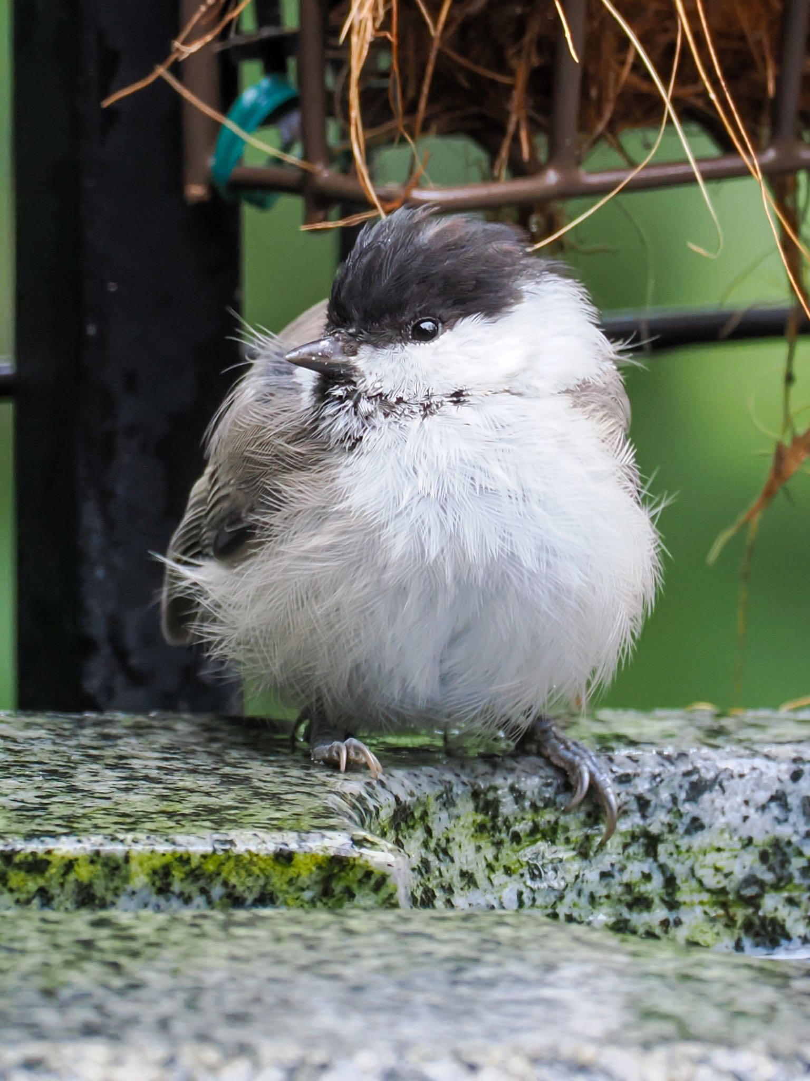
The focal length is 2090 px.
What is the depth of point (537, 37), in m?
0.322
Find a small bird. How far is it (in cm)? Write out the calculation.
Pixel: (426, 502)
Endpoints: (375, 774), (465, 216)
Span in pixels = √((465 - 375)² + (774 - 216)²) = 565 px
Physical span ≈ 8.0 cm
Distance = focal length · physical span / span in pixels = 2090 · 8.0 / 565 = 29.6 cm
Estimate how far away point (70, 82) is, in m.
0.326
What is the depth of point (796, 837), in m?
0.280
